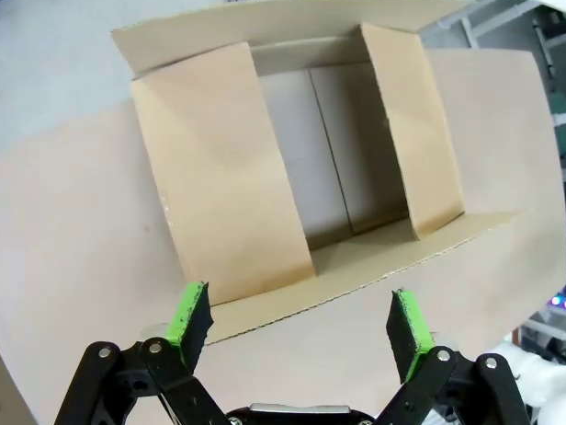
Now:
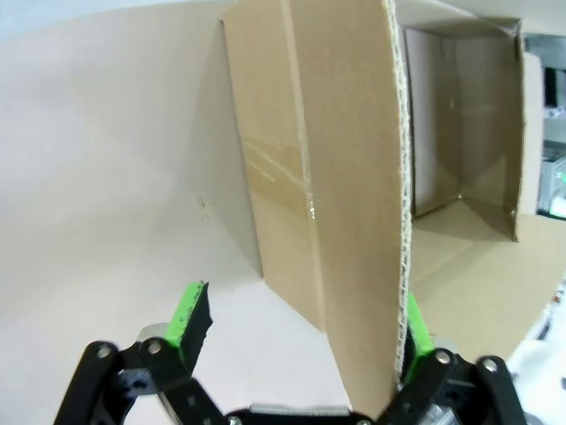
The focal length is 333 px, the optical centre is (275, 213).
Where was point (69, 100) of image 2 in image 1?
[64, 168]
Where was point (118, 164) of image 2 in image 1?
[92, 203]
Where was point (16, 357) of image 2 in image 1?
[35, 324]
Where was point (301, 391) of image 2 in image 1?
[255, 392]
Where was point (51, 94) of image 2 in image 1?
[54, 165]
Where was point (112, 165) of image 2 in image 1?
[89, 204]
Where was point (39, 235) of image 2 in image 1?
[51, 245]
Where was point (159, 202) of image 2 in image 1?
[117, 226]
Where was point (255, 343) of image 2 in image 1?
hidden
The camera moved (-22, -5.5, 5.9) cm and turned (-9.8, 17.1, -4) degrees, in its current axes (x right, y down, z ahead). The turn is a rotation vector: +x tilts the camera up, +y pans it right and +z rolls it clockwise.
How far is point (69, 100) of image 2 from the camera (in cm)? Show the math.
In image 1: (64, 168)
Lens distortion: too large to triangulate
Depth by eye ≈ 20.8 cm
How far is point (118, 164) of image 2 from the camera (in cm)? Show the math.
In image 1: (92, 203)
Lens distortion: too large to triangulate
Depth by eye ≈ 24.0 cm
